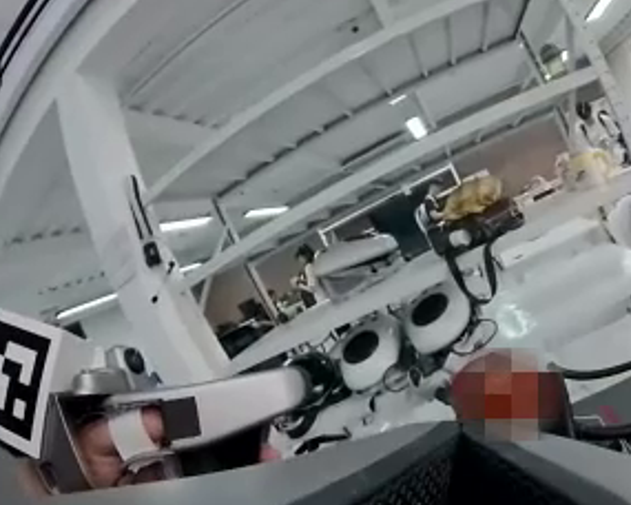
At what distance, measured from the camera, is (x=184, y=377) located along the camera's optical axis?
159.2cm

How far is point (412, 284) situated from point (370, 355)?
1.296ft

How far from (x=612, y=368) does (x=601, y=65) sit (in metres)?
1.174

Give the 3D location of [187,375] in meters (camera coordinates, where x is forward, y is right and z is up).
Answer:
(1.588, -0.612, -0.544)

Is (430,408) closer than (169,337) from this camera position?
Yes

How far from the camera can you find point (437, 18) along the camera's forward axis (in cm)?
98.2

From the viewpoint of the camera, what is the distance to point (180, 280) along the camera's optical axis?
1.633 m

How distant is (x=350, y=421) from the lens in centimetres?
134.5

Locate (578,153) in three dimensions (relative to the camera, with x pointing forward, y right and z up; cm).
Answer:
(99.5, 98.9, 41.1)

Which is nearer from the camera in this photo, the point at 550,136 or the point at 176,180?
the point at 176,180

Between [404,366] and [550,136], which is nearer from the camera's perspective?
[404,366]

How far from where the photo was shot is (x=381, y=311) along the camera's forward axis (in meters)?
1.694

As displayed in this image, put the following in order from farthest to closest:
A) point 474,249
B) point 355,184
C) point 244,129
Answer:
point 244,129, point 355,184, point 474,249

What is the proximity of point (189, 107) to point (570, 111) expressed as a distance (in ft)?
9.272

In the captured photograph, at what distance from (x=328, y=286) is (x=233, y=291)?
16.792ft

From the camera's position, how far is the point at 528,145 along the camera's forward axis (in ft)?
17.144

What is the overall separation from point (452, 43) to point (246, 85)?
2.040 meters

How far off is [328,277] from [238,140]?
699 millimetres

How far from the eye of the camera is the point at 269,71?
2.775m

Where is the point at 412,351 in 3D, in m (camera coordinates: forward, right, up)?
(1.359, 0.391, -0.424)

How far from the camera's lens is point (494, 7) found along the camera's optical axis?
1.013 meters

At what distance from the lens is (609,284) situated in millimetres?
918

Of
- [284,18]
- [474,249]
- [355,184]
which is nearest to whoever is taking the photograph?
[474,249]
